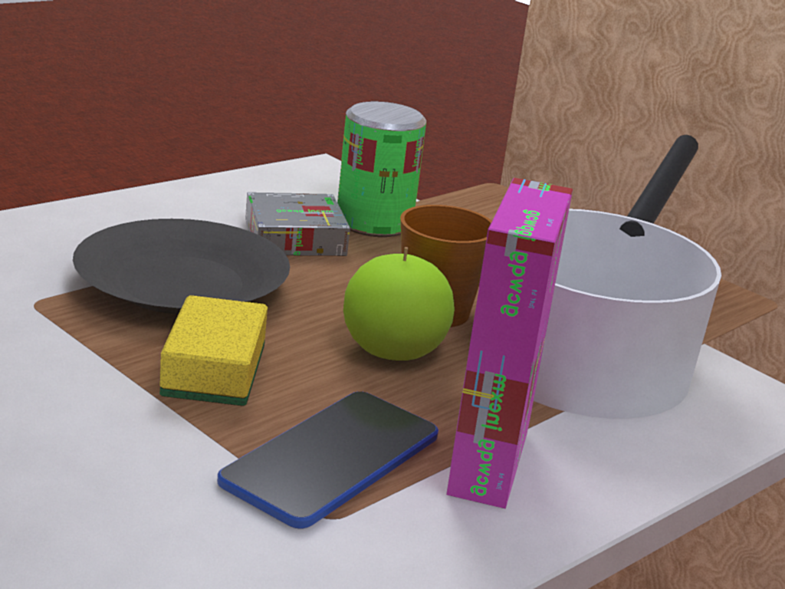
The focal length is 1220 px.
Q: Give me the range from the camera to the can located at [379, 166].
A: 110.5 cm
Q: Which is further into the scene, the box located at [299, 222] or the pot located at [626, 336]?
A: the box
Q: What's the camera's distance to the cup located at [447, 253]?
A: 94.5 cm
